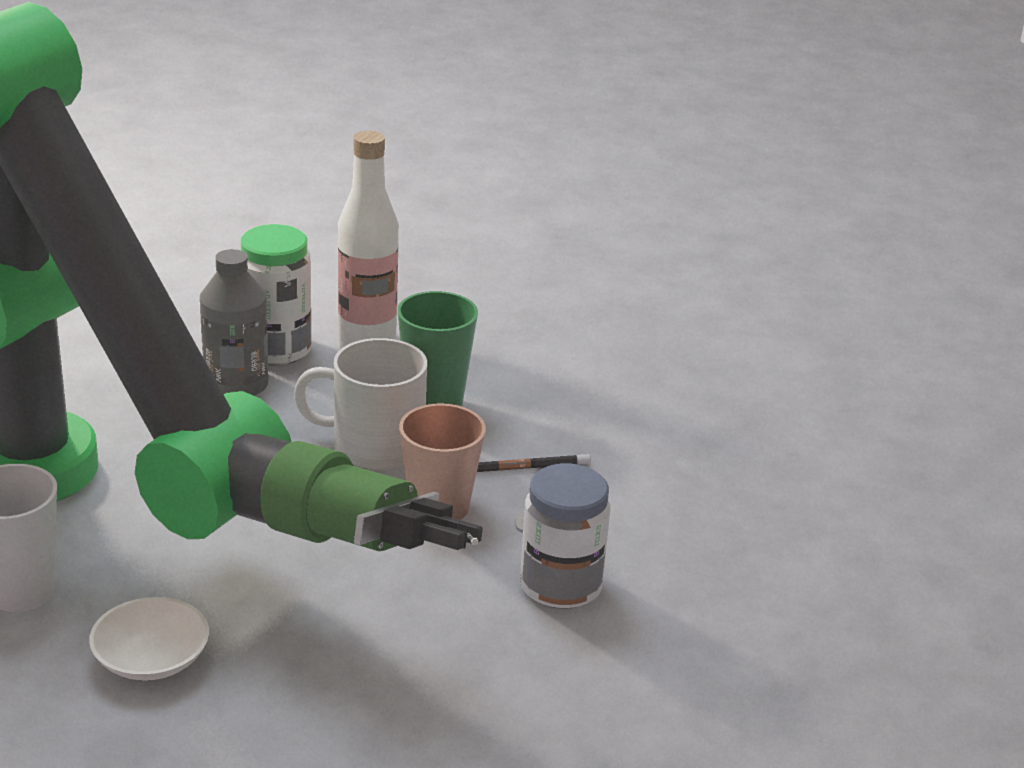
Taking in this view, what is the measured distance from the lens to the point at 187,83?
228.6 cm

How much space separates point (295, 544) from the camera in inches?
56.26

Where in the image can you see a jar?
(565, 536)

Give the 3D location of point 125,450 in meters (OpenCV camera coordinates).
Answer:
(-0.356, 0.061, 1.534)

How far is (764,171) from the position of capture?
2.141 metres

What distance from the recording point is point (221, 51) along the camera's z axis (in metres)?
2.394

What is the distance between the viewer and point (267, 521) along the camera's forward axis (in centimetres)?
127.9

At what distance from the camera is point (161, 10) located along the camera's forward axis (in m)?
2.523

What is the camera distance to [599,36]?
253.1 cm

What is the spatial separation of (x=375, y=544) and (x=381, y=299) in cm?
47.0

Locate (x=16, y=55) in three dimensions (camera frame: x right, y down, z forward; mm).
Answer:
(-373, -248, 1256)

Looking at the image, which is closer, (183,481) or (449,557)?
(183,481)

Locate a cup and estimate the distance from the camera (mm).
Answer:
[443, 343], 1542 mm

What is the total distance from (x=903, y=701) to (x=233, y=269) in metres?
0.717

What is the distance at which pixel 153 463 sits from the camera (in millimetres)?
1299

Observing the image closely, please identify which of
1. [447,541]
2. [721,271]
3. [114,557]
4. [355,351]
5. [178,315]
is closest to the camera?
[447,541]

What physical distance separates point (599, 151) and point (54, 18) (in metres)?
0.990

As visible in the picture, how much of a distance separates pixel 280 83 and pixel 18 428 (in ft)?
3.234

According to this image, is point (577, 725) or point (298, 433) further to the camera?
point (298, 433)
